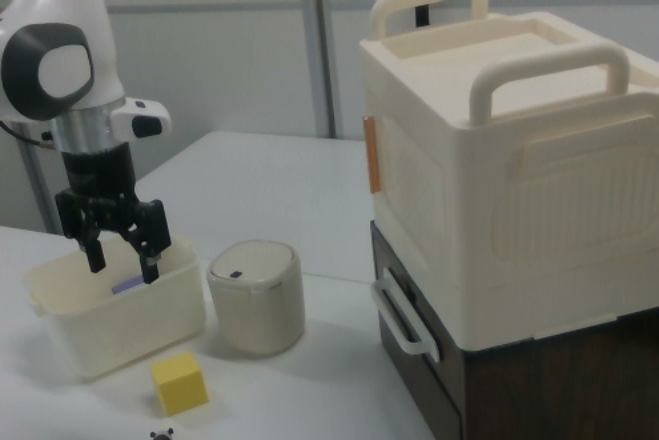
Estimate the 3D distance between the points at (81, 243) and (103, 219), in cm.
5.7
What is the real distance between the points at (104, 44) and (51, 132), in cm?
11.5
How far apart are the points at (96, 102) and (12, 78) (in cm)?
11.9
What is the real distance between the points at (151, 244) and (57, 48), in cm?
24.5
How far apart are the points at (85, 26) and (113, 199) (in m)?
0.193
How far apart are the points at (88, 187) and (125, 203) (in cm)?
4.5
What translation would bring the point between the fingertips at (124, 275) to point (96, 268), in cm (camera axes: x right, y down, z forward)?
-3.8, -0.9, 1.2
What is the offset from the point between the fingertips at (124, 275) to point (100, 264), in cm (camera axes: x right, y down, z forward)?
-3.4, -1.4, 1.7
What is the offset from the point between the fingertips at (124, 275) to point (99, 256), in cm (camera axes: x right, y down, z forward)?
-3.4, -2.4, 1.2
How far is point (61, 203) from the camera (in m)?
0.969
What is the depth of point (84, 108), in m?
0.848
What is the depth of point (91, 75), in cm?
81.2
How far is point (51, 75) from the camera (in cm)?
76.4
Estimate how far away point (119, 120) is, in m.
0.870
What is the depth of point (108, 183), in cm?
90.0
